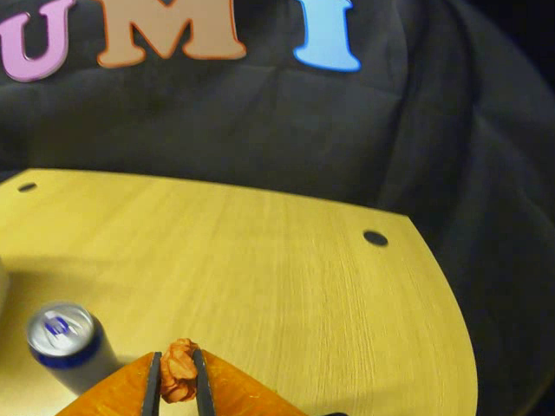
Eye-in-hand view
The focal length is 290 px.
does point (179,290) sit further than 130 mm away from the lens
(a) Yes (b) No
a
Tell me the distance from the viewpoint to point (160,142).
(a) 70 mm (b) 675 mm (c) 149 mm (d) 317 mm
b
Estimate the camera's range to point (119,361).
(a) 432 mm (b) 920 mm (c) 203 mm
c
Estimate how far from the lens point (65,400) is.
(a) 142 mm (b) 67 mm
a
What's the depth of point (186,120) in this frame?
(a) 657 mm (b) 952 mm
a
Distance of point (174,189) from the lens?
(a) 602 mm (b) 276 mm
a
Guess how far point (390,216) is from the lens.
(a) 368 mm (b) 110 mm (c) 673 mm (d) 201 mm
c
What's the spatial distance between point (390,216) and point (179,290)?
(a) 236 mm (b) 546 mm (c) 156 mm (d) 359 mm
b
